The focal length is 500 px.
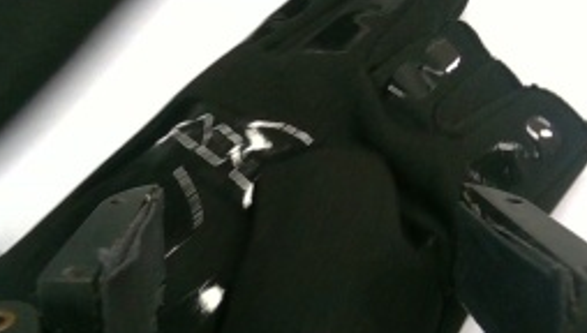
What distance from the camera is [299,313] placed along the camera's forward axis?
0.099m

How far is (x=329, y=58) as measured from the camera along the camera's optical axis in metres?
0.144

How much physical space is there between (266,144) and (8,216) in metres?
0.070

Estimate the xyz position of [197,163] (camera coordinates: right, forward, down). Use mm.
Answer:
(-23, 119, -1)

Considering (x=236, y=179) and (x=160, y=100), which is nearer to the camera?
(x=236, y=179)

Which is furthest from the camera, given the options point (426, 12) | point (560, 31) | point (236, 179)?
point (560, 31)

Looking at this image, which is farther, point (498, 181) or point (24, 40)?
point (24, 40)

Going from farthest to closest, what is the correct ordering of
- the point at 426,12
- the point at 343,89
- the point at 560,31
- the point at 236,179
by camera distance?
the point at 560,31 → the point at 426,12 → the point at 343,89 → the point at 236,179

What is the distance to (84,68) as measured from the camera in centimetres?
15.2

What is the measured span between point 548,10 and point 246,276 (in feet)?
0.494

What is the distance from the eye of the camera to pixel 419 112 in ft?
0.446

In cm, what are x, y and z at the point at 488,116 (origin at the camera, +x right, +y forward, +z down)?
(5.1, 13.6, -1.3)

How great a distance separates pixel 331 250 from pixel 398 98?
5.1cm

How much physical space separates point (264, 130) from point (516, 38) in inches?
4.00

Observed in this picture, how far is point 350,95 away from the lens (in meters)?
0.138

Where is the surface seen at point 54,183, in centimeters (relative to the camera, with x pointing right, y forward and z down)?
(-6.4, 13.1, 0.5)

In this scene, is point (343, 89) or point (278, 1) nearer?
point (343, 89)

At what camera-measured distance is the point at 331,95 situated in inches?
5.44

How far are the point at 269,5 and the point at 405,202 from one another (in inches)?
3.45

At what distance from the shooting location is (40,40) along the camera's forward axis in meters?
0.153

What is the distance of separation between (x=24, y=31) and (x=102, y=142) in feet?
0.157

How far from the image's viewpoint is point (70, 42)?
0.510ft

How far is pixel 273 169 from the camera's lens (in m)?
0.124
